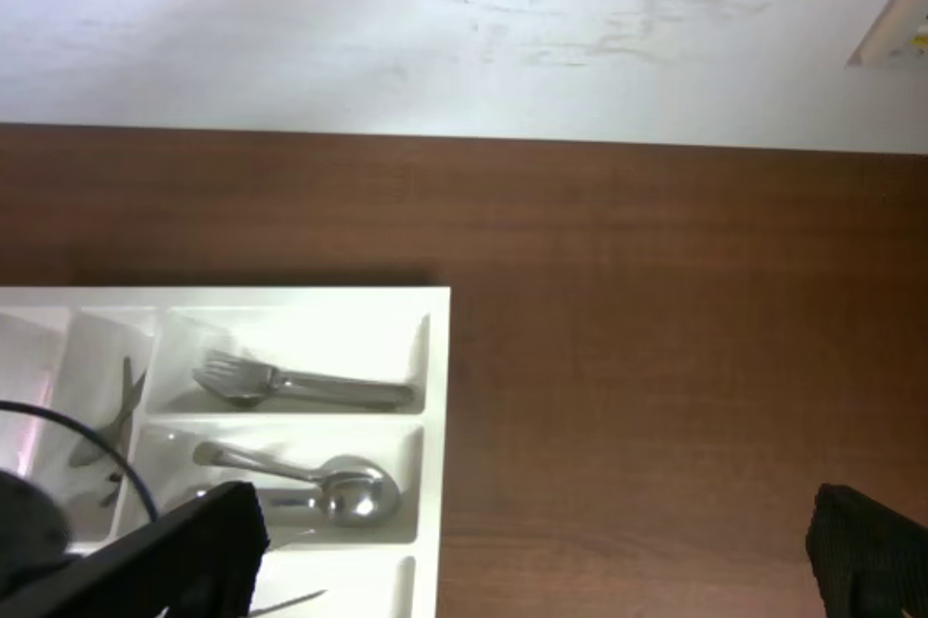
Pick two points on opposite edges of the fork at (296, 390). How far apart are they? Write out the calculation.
Physical size ≈ 19.1 cm
Edge pixels: (193, 372), (394, 408)
Size in pixels = √((394 - 193)² + (408 - 372)²) = 204 px
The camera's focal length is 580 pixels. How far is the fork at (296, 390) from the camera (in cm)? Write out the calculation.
Depth = focal length × physical size / size in pixels = 580 × 19.1 / 204 = 54.3 cm
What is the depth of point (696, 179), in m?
0.628
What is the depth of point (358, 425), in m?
0.494
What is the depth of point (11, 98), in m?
0.612
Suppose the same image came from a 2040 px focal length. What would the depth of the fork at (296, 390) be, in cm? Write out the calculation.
Depth = focal length × physical size / size in pixels = 2040 × 19.1 / 204 = 191.0 cm
